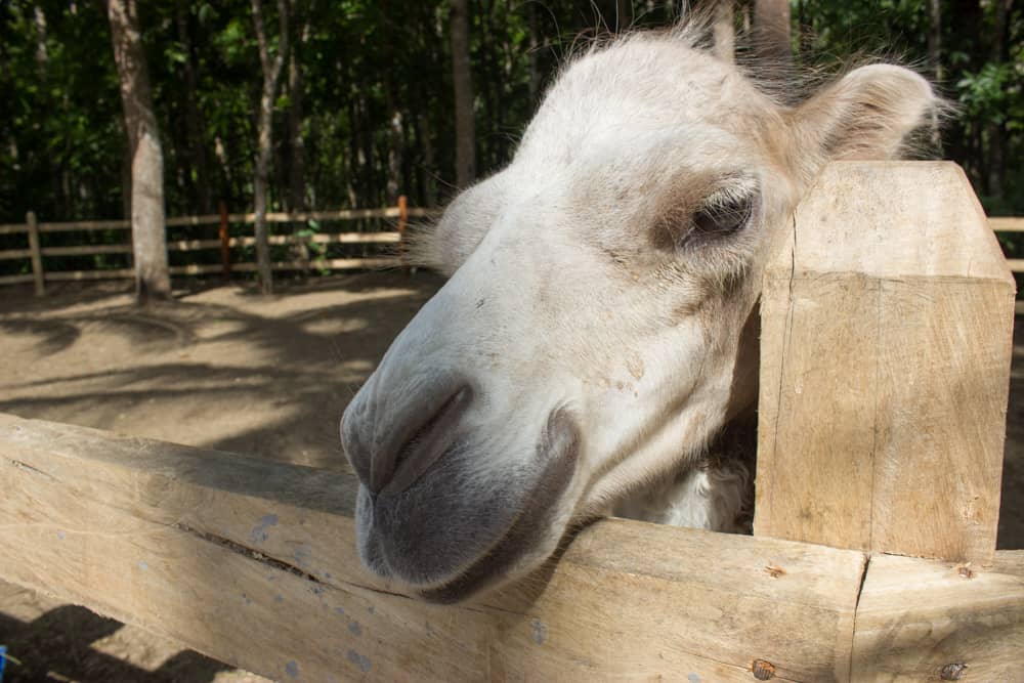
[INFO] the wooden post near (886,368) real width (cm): 16
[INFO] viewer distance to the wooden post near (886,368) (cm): 70
